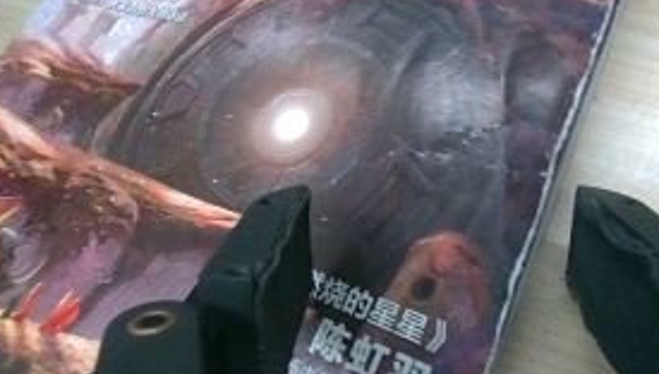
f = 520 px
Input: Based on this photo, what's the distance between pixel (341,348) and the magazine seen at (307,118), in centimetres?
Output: 5.7
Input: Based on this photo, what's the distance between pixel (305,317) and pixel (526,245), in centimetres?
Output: 4.8
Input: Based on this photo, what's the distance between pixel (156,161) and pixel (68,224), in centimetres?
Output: 2.8
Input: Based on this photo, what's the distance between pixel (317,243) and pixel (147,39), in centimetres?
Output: 9.2
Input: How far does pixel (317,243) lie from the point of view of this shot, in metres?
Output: 0.117
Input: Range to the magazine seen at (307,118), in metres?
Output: 0.132
